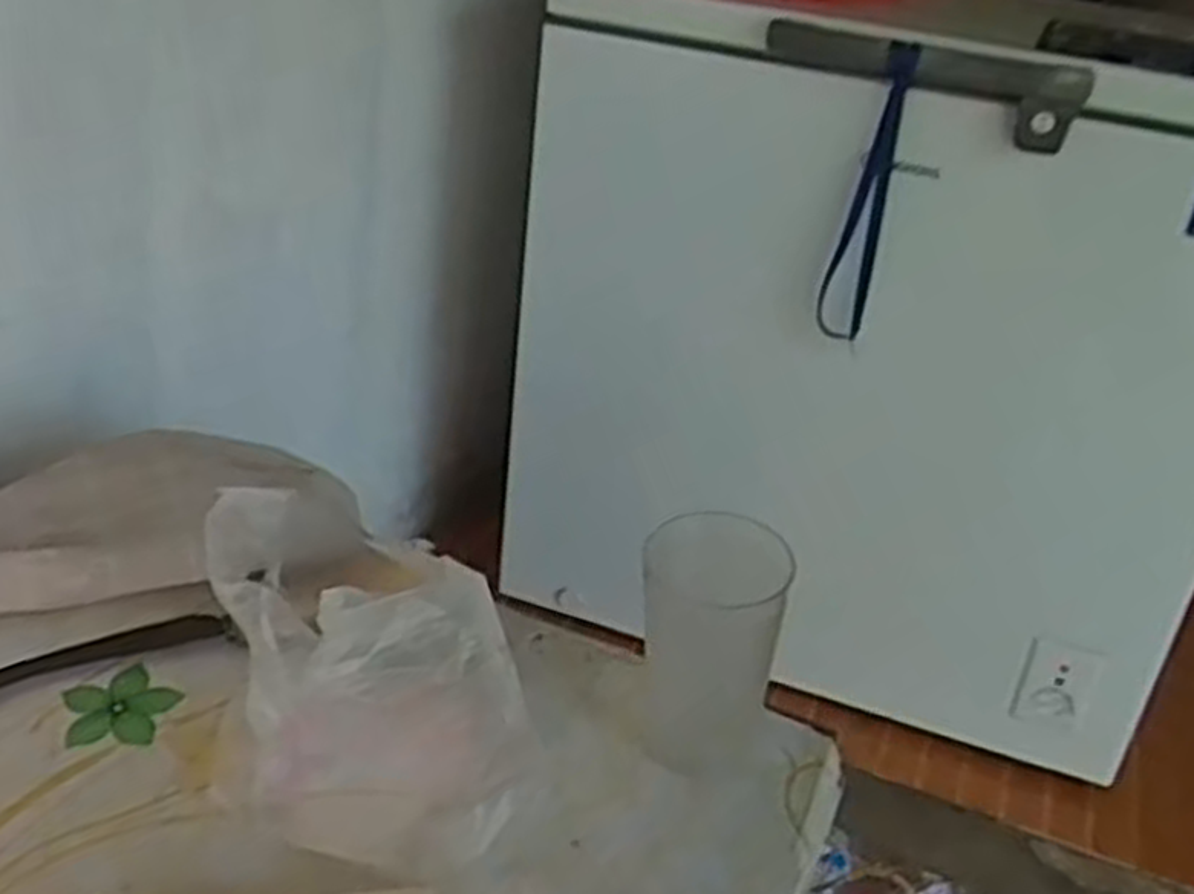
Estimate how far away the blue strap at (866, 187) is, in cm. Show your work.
Endpoints: (900, 42), (833, 339)
Actual span: about 30.1 cm
Span in pixels = sqrt((900 - 833)^2 + (339 - 42)^2) = 304 px
Focal length: about 1160 px
Depth = focal length * actual span / span in pixels = 1160 * 30.1 / 304 = 114.9 cm
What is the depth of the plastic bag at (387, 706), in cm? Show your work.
Endpoints: (342, 503), (342, 859)
Actual span: about 18.1 cm
Span in pixels = 859 - 503 = 356 px
Depth = focal length * actual span / span in pixels = 1160 * 18.1 / 356 = 59.0 cm
